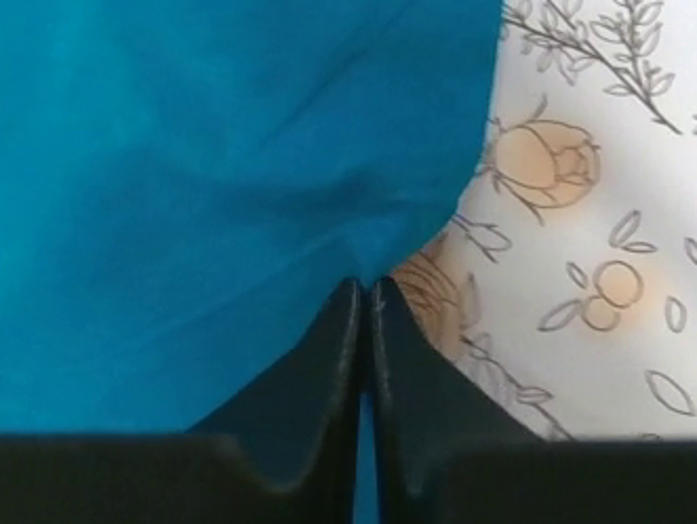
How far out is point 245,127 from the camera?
146 mm

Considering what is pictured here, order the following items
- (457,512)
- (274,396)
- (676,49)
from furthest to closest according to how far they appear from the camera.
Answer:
(676,49) > (274,396) > (457,512)

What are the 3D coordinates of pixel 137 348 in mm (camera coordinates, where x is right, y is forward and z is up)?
(-39, 157, -16)

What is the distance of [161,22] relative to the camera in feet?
0.473

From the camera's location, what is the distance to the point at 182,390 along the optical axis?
0.521 ft

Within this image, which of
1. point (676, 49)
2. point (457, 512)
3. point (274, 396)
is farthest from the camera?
point (676, 49)

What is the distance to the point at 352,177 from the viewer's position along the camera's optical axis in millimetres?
147

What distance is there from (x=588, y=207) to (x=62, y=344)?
10.0 cm

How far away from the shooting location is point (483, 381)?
15.6cm

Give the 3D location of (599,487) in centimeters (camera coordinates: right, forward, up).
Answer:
(1.0, 3.3, -0.9)

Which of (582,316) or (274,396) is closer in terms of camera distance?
(274,396)

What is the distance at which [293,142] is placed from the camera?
5.74 inches

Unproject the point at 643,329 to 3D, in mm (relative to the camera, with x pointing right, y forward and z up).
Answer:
(54, 152, -12)

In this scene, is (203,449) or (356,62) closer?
(203,449)

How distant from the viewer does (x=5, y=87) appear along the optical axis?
0.490 ft

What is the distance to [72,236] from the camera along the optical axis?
0.496 feet

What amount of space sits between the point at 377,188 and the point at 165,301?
4.5 centimetres

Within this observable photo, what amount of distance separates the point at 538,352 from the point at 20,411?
98 mm

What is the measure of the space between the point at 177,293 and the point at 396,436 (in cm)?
8.2

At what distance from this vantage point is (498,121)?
0.481ft

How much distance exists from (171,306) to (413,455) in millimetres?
90
